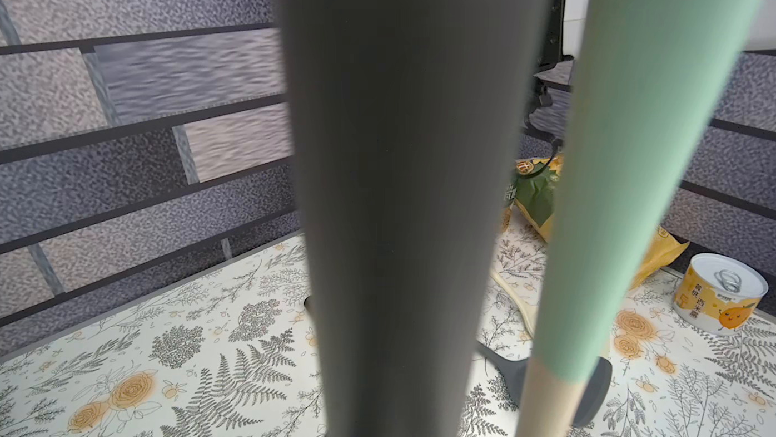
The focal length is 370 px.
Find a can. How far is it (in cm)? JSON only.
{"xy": [719, 291], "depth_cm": 44.1}
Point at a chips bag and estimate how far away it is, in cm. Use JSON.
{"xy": [534, 189], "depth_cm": 58.7}
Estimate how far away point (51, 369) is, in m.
0.42
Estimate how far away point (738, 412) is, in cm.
38.0
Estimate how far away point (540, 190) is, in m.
0.58
